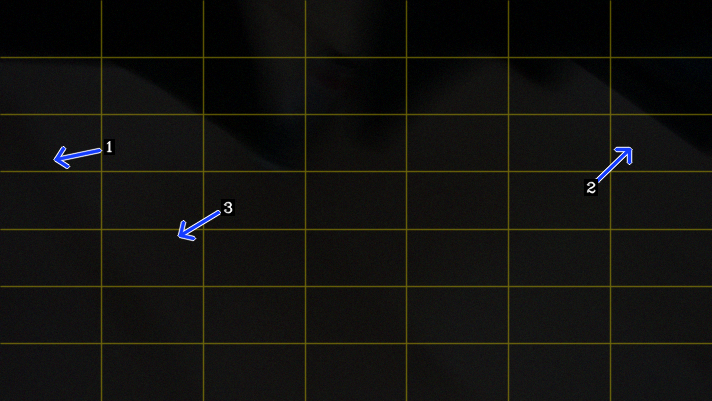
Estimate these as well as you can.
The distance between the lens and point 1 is 94 millimeters.
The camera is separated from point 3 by 86 millimeters.
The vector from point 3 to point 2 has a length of 113 millimeters.
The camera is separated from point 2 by 91 millimeters.
